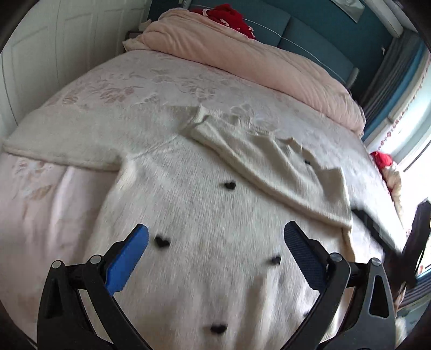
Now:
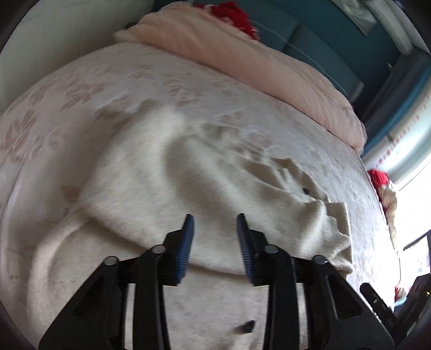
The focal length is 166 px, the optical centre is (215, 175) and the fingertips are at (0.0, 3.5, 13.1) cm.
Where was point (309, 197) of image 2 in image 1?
[310, 167]
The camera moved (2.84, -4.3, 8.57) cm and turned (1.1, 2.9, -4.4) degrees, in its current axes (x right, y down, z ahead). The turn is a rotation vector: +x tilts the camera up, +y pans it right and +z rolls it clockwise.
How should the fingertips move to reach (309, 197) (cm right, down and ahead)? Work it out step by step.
In image 1: (310, 167)
Lens distortion: too large to triangulate
Estimated depth ≈ 30.0 cm
Right of the camera ≈ 19.3 cm
Down from the camera ≈ 4.4 cm
From the fingertips = (right, down, depth) − fingertips = (19.3, 4.4, 30.0) − (0.0, 3.5, 13.1) = (19.3, 0.9, 16.9) cm
Between the fingers? no
